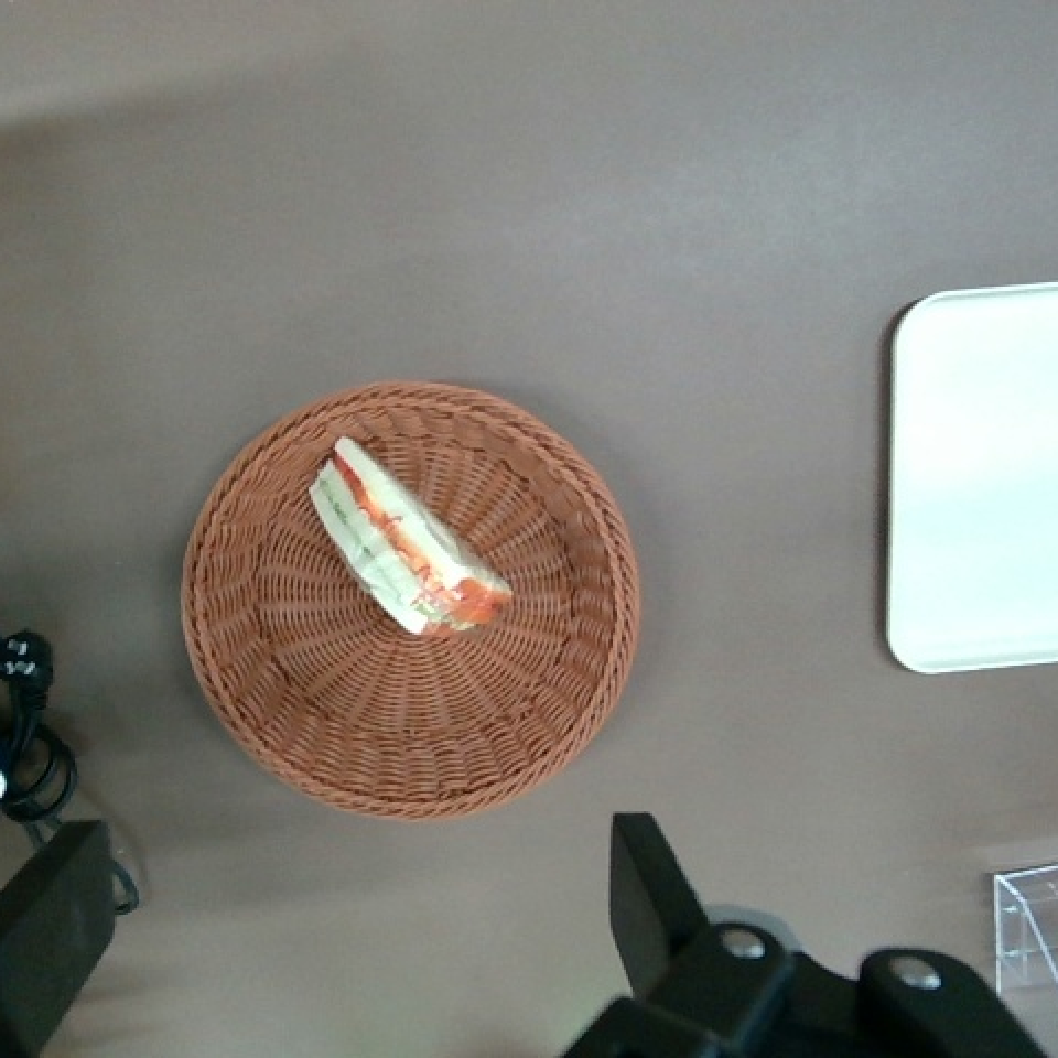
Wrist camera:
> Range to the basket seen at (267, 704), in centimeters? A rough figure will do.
59
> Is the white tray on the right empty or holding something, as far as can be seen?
The visible part of the white tray is empty.
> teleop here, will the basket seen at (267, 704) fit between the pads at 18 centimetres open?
no
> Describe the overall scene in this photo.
A round brown wicker basket holding a wrapped sandwich sits on a plain grey-brown surface. Part of a white tray and a clear plastic object are at the right edge, and a coiled black cable with a plug lies at the left. Black gripper parts show along the bottom of the view.
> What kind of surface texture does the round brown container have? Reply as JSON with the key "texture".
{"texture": "woven"}
